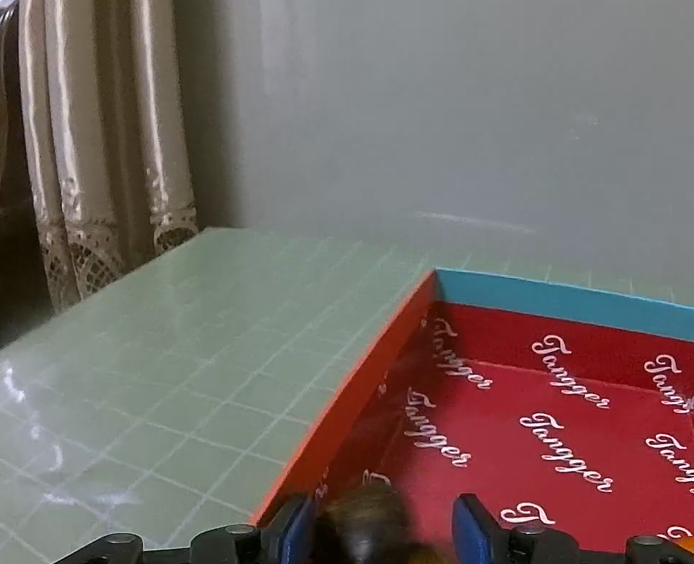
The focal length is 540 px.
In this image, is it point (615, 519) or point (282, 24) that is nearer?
point (615, 519)

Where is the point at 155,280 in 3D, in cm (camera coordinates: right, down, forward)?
(-17.9, -0.6, 48.2)

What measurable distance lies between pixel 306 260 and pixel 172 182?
0.240m

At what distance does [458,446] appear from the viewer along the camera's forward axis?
246 mm

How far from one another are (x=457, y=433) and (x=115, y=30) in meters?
0.611

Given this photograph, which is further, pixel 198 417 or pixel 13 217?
pixel 13 217

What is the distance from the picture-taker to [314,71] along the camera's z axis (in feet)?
1.888

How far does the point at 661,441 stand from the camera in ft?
0.776

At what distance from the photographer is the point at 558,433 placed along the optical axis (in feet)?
0.817

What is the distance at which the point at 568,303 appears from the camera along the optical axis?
0.286 metres

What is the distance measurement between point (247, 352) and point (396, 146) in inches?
12.28

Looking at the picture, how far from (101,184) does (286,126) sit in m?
0.231

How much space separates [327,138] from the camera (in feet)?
1.960

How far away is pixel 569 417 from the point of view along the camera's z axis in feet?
0.854

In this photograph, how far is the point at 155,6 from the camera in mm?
555

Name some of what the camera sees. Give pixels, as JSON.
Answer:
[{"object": "dark fruit", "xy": [367, 546]}]

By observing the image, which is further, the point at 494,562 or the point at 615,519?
the point at 615,519

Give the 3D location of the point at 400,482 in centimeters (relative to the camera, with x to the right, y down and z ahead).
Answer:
(2.3, 8.8, 22.5)
